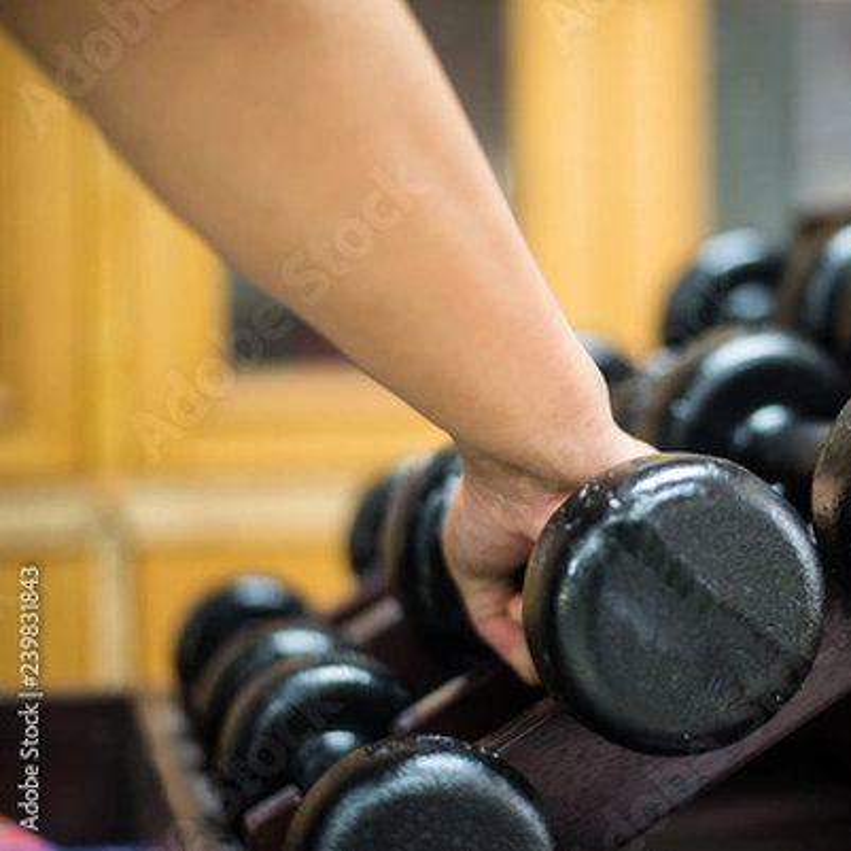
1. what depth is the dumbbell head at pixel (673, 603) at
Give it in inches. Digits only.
30.9
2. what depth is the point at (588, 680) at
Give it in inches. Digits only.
30.8
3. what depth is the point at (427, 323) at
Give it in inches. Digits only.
31.7
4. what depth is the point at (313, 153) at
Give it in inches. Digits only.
31.4
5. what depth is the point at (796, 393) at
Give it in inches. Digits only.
40.2
